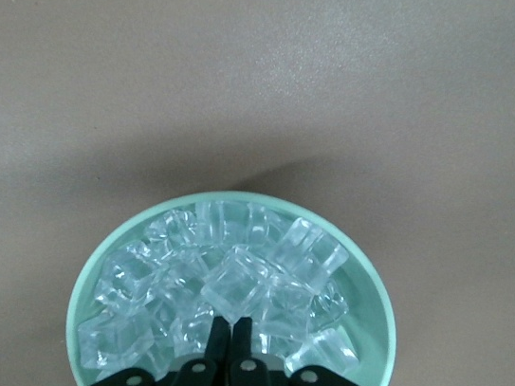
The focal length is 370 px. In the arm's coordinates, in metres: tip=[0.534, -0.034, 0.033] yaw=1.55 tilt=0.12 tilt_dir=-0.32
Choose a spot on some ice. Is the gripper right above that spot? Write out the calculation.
Ice: at (226, 298)
Where the gripper would land: (238, 298)
Gap right in the image ≈ -0.002 m
Gap up in the image ≈ 0.016 m
Image right, in the arm's axes = (cos(yaw), sin(yaw)) = (cos(1.55), sin(1.55)) = (0.021, 1.000)
Image up, in the arm's axes = (-sin(yaw), cos(yaw)) = (-1.000, 0.021)
Move = gap right × image right + gap up × image up = -0.002 × (0.021, 1.000) + 0.016 × (-1.000, 0.021) = (-0.016, -0.002) m
New position = tip + move = (0.534, -0.034) + (-0.016, -0.002) = (0.518, -0.036) m
Length of the move = √((-0.016)² + (-0.002)²) = 0.016 m
Lined up (within 0.02 m)? 0.016 < 0.02, so yes
